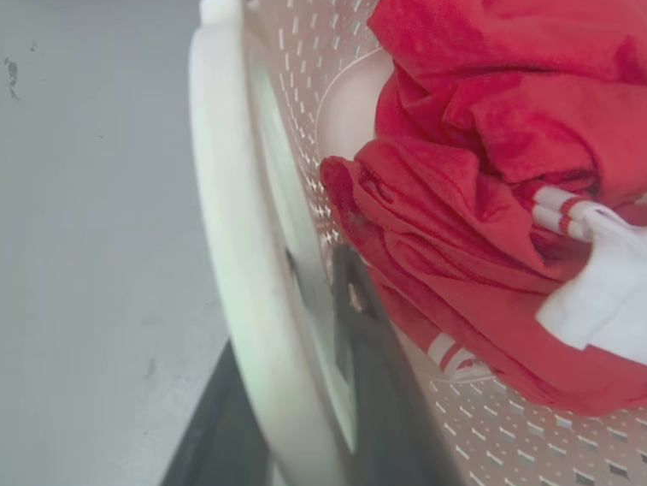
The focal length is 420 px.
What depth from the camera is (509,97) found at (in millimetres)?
181

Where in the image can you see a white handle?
[232,193]

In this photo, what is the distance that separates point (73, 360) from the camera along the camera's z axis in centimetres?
37.4

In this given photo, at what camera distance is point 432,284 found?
20.8 cm

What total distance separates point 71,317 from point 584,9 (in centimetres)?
43.0

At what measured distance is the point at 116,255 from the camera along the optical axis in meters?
0.377

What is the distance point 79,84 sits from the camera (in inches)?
14.92

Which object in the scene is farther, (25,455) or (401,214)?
(25,455)

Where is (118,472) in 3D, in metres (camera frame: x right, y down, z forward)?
(-0.182, 0.204, 0.371)

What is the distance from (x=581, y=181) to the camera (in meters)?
0.188

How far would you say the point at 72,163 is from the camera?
1.247 feet

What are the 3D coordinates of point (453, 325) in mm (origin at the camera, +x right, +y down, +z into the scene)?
(66, 42, 214)

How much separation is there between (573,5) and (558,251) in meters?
0.112

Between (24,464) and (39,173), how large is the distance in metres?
0.265

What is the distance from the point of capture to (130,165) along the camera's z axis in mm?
380

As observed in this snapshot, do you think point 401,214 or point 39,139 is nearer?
point 401,214

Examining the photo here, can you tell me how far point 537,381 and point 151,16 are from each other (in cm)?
41.9
